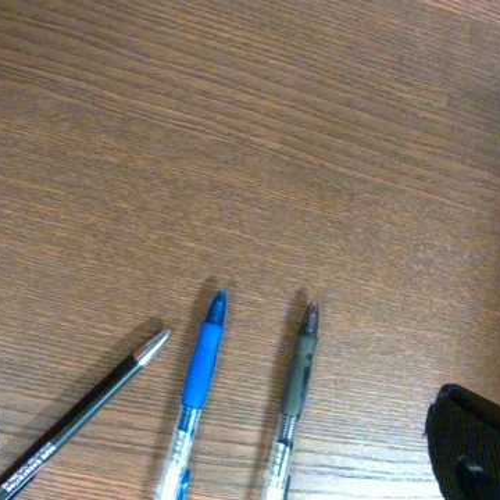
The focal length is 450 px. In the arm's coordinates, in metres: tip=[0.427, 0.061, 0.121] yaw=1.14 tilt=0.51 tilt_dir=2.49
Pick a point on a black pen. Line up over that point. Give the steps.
Black pen: pixel (27, 465)
Going straight down, the gripper lands at: (183, 329)
Gap right in the picture ≈ -0.072 m
Gap up in the picture ≈ -0.062 m
Picture right, in the arm's axes = (cos(yaw), sin(yaw)) = (cos(1.14), sin(1.14)) = (0.418, 0.909)
Picture up, in the arm's axes = (-sin(yaw), cos(yaw)) = (-0.909, 0.418)
Move = gap right * picture right + gap up * picture up = -0.072 * (0.418, 0.909) + (-0.062) * (-0.909, 0.418) = (0.026, -0.091) m
Goal = tip + move = (0.427, 0.061) + (0.026, -0.091) = (0.453, -0.030) m
Length of the move = sqrt(0.026^2 + (-0.091)^2) = 0.095 m
Lined up before moving (within 0.02 m)? 0.095 >= 0.02, so no
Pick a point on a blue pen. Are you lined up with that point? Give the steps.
Blue pen: pixel (175, 474)
Going straight down, the gripper lands at: (183, 329)
Gap right in the picture ≈ -0.003 m
Gap up in the picture ≈ -0.070 m
Picture right, in the arm's axes = (cos(yaw), sin(yaw)) = (cos(1.14), sin(1.14)) = (0.418, 0.909)
Picture up, in the arm's axes = (-sin(yaw), cos(yaw)) = (-0.909, 0.418)
Move = gap right * picture right + gap up * picture up = -0.003 * (0.418, 0.909) + (-0.070) * (-0.909, 0.418) = (0.062, -0.032) m
Goal = tip + move = (0.427, 0.061) + (0.062, -0.032) = (0.489, 0.029) m
Length of the move = sqrt(0.062^2 + (-0.032)^2) = 0.070 m
Lined up (within 0.02 m)? 0.070 >= 0.02, so no
